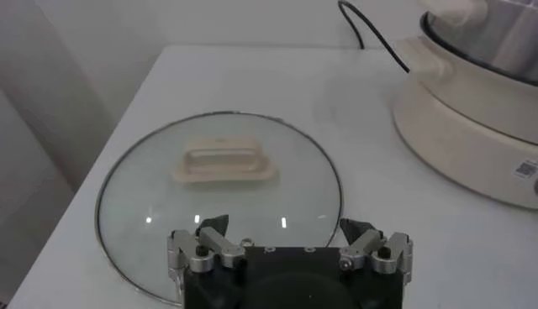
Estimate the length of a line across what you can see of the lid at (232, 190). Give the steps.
Actual size ≈ 28.7 cm
Endpoints: (99, 240), (326, 155)
Size in pixels = √((326 - 99)² + (240 - 155)²) = 242 px
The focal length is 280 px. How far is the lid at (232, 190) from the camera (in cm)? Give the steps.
Distance from the camera = focal length · actual size / size in pixels = 280 · 28.7 / 242 = 33.2 cm
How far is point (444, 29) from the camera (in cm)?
32.1
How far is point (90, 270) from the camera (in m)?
0.262
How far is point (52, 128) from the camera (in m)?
0.756
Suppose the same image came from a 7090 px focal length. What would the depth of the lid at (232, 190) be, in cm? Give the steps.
Distance from the camera = focal length · actual size / size in pixels = 7090 · 28.7 / 242 = 840.8 cm
